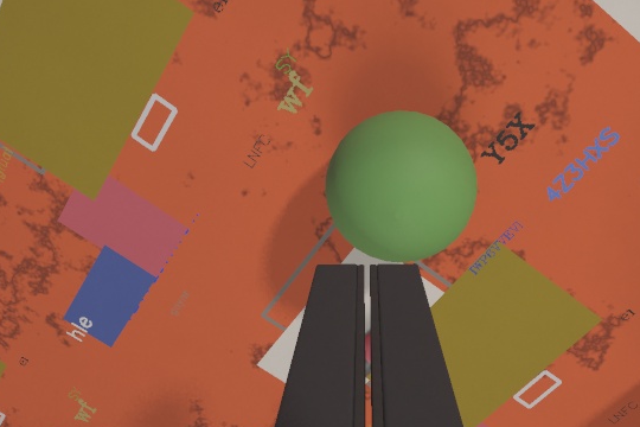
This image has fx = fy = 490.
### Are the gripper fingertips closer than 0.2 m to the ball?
yes

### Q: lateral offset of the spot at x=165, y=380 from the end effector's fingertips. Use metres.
left: 0.110 m

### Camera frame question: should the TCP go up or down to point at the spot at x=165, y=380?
down

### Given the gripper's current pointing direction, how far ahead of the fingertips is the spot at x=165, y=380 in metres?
0.118 m

